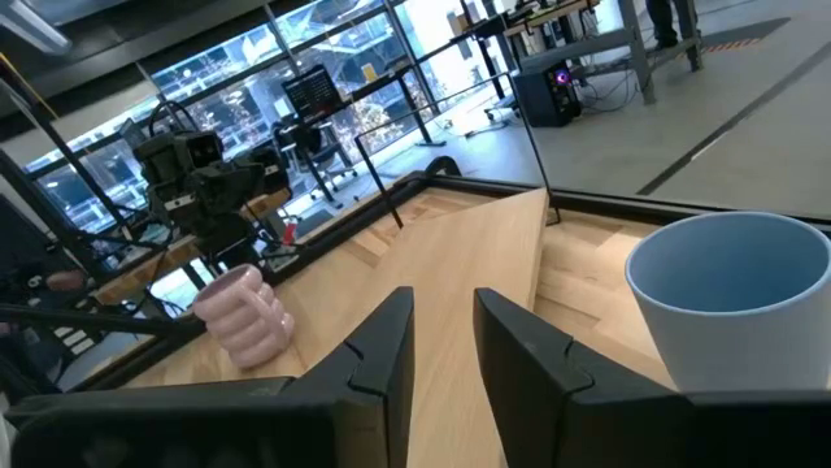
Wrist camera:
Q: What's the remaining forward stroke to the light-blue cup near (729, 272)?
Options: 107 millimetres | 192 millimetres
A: 107 millimetres
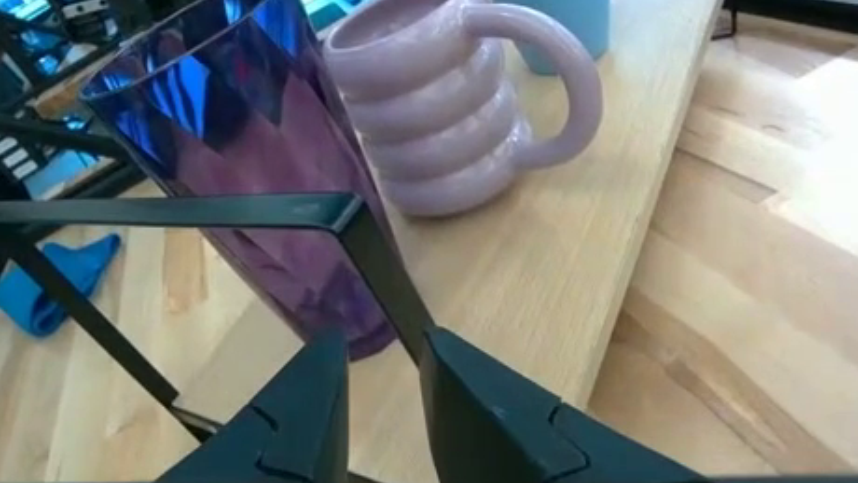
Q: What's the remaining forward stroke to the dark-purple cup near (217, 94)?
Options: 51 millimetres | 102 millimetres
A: 102 millimetres
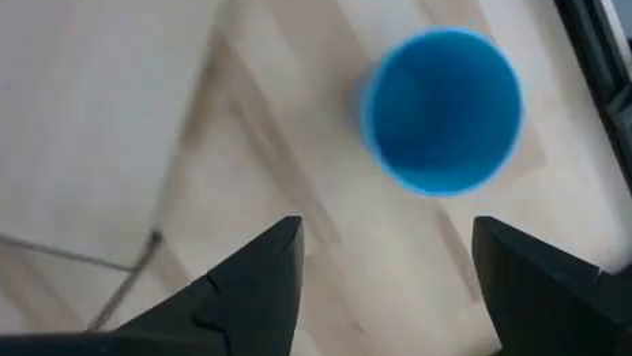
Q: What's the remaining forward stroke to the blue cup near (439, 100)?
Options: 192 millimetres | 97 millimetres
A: 192 millimetres
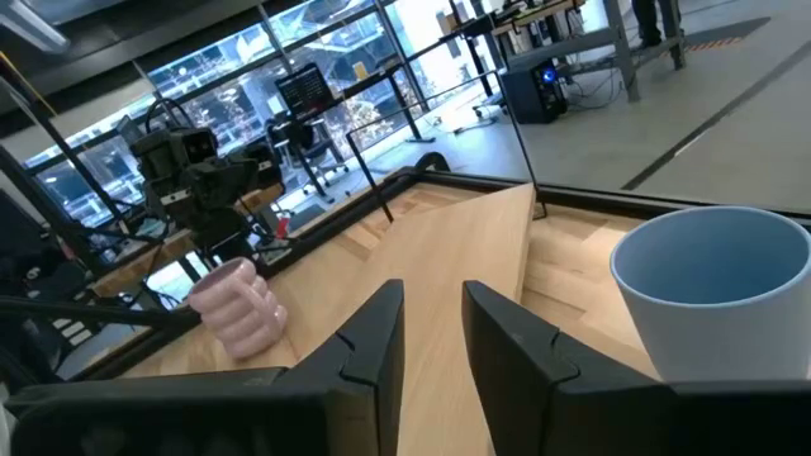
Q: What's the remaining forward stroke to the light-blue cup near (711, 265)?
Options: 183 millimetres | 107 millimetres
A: 107 millimetres
